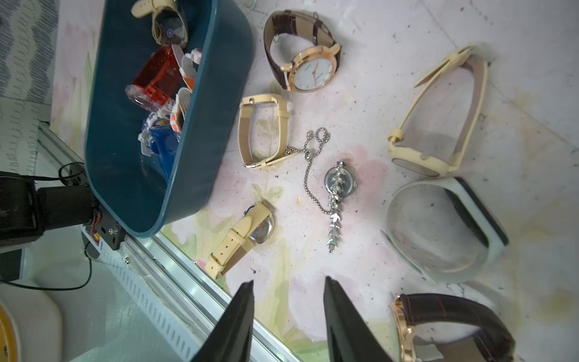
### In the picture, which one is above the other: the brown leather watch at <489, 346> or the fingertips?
the fingertips

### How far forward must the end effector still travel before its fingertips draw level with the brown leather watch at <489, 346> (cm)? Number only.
0.8

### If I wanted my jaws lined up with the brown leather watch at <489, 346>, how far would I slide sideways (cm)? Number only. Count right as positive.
12.7

